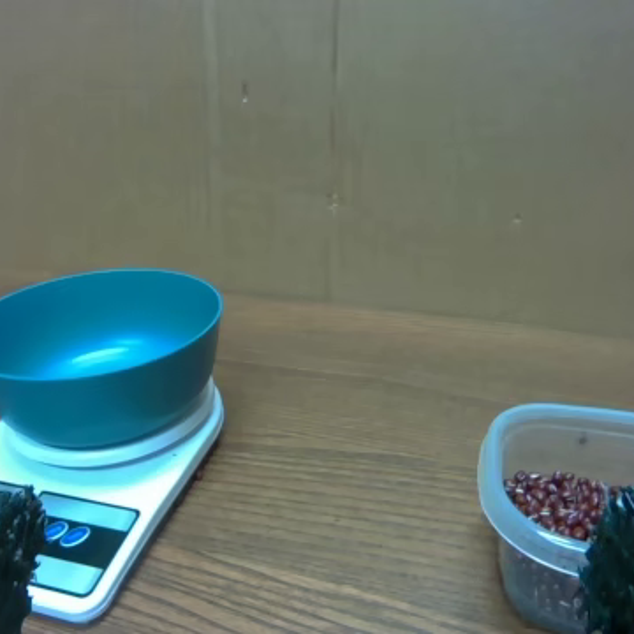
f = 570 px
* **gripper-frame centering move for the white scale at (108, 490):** left 129 millimeters, down 167 millimeters
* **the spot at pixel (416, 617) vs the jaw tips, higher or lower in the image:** lower
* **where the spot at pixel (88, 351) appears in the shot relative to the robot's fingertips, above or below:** above
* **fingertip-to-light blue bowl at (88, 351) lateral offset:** left 185 millimeters
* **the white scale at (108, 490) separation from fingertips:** 287 millimeters
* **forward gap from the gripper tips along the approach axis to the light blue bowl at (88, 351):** 322 millimeters
